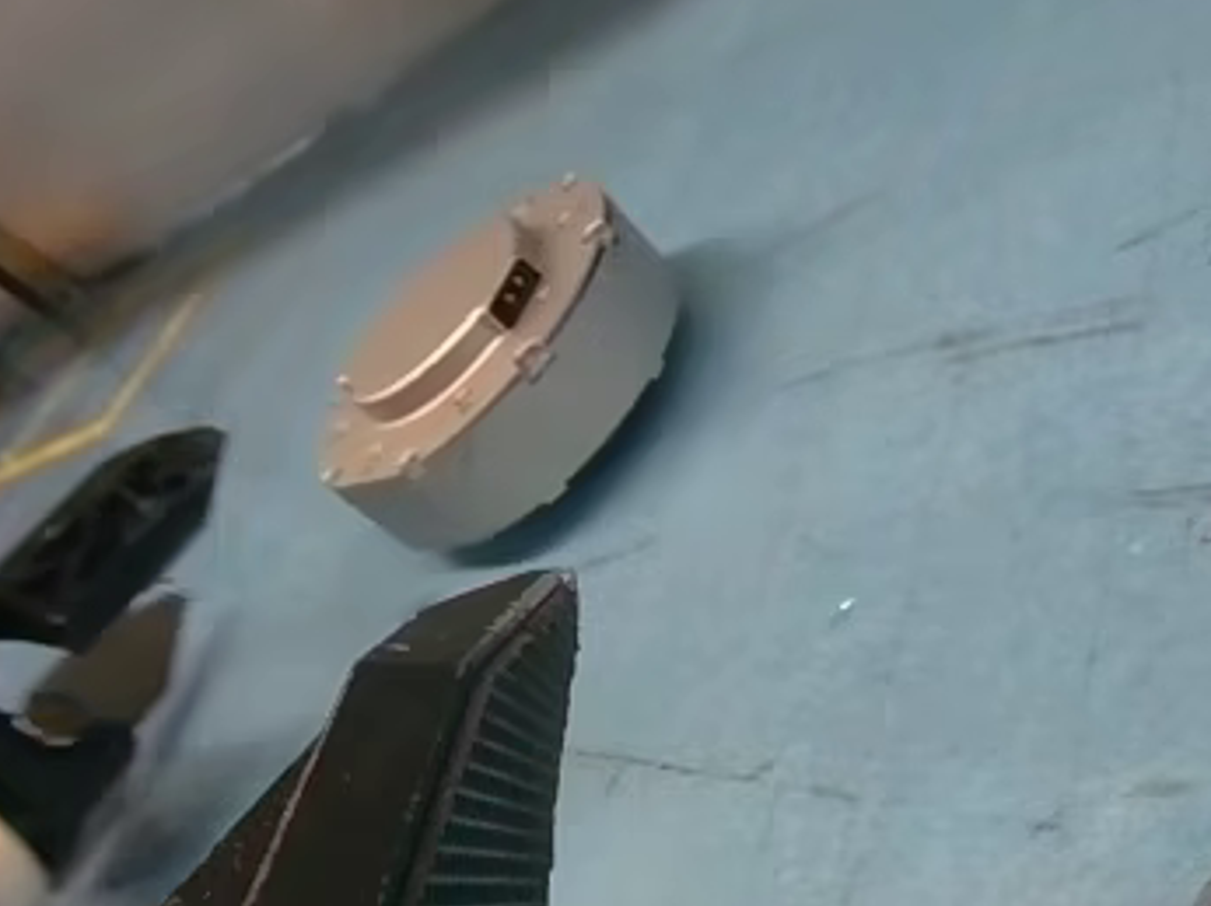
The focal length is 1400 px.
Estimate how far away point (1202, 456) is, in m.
0.203
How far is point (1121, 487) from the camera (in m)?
0.210
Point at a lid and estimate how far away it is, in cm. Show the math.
Position in the image: (467, 309)
Edges: (368, 515), (630, 224)
Size in pixels = √((630 − 368)² + (515 − 224)²) = 392 px
True size ≈ 8.8 cm
Distance = focal length × true size ÷ size in pixels = 1400 × 8.8 ÷ 392 = 31.4 cm
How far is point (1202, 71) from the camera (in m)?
0.260
